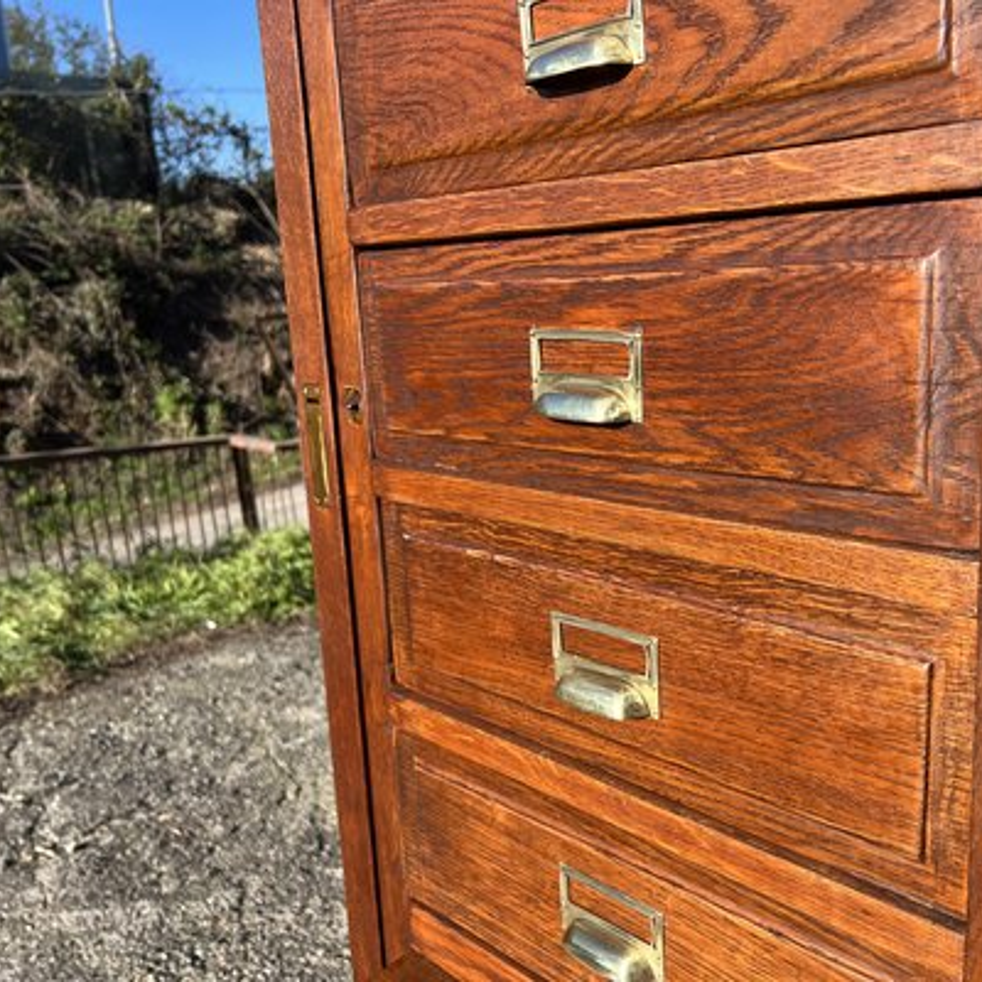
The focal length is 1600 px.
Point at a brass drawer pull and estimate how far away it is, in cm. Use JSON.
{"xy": [587, 389], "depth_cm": 92.1}
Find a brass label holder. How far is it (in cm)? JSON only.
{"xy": [602, 676], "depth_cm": 95.9}
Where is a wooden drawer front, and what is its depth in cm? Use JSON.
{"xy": [718, 359], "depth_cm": 86.5}
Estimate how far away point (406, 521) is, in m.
1.088
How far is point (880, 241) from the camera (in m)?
0.797
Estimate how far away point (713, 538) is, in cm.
88.8
